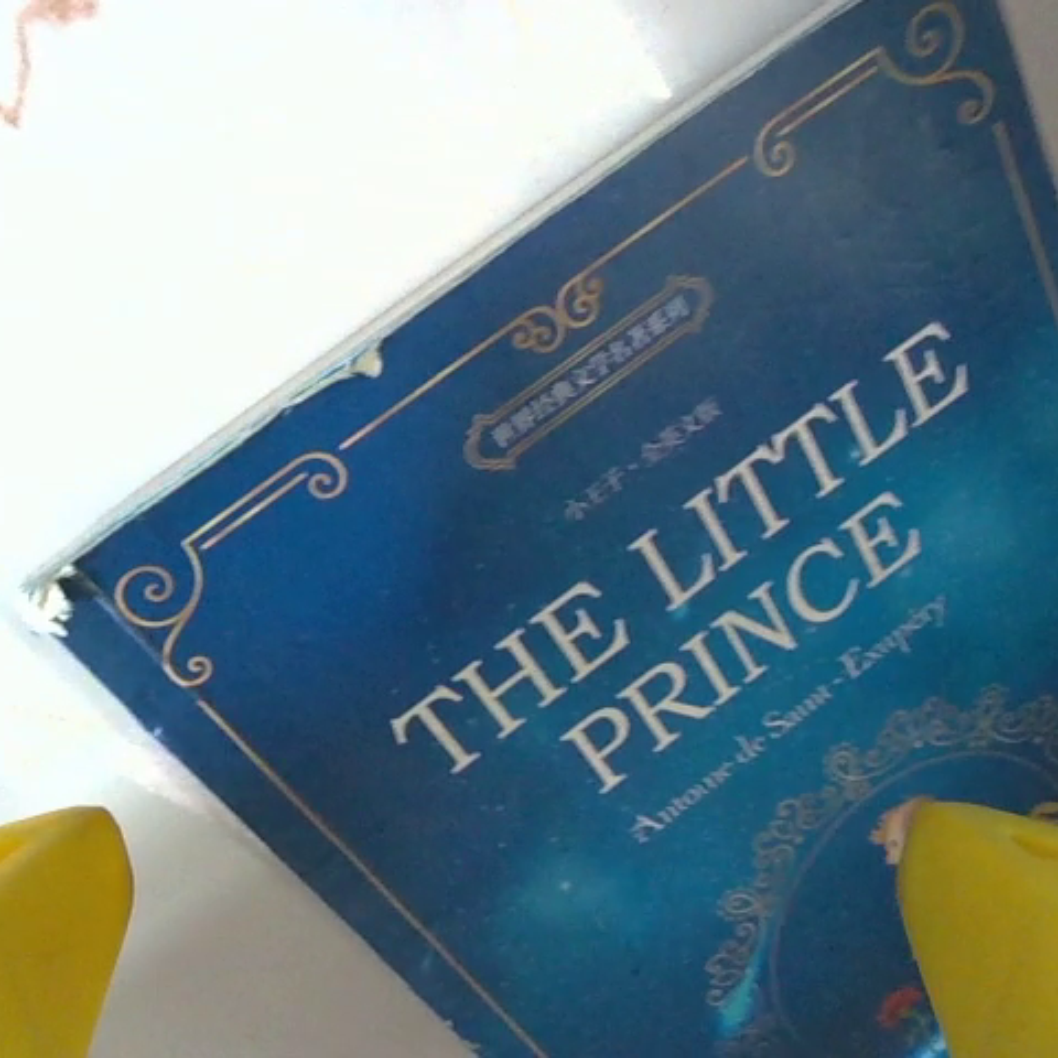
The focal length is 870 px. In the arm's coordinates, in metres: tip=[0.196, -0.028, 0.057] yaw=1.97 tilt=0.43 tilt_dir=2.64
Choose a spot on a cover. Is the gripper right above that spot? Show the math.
Cover: at (675, 574)
Spot straight below the gripper: (439, 725)
Error right in the image ≈ 0.035 m
Error up in the image ≈ 0.019 m
Image right, in the arm's axes = (cos(yaw), sin(yaw)) = (cos(1.97), sin(1.97)) = (-0.389, 0.921)
Image up, in the arm's axes = (-sin(yaw), cos(yaw)) = (-0.921, -0.389)
Move = error right * image right + error up * image up = 0.035 * (-0.389, 0.921) + 0.019 * (-0.921, -0.389) = (-0.031, 0.025) m
Target = tip + move = (0.196, -0.028) + (-0.031, 0.025) = (0.165, -0.003) m
Length of the move = sqrt((-0.031)^2 + 0.025^2) = 0.040 m
Lined up (within 0.02 m)? 0.040 >= 0.02, so no
